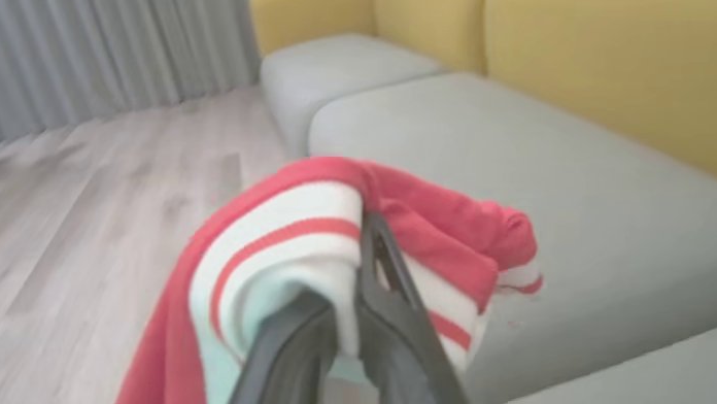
### Check whether the distance from the camera to pixel (398, 155) exceeds 50 cm. Answer yes or no.
yes

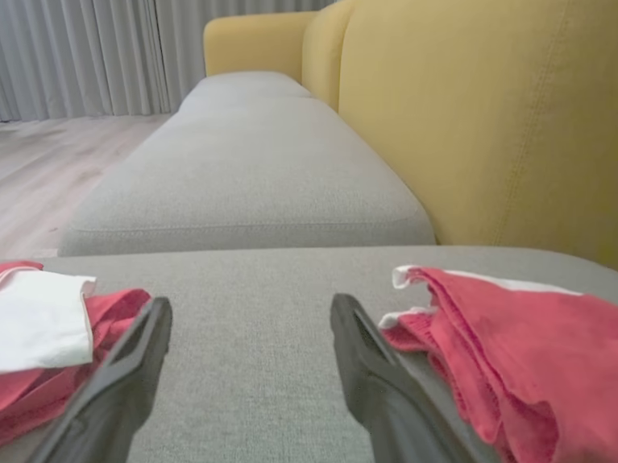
### Check whether the distance from the camera to the yellow backrest at (535, 99) exceeds 21 cm. Answer yes or no.
yes

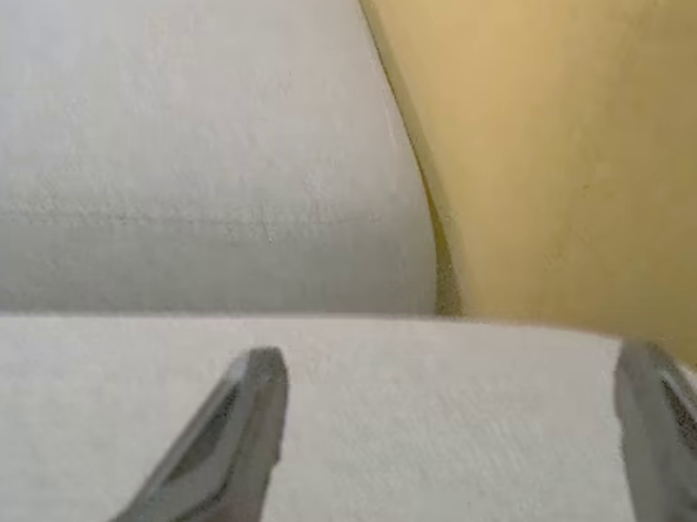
### Check whether the distance from the camera to pixel (391, 177) exceeds 80 cm. Answer yes or no.
no

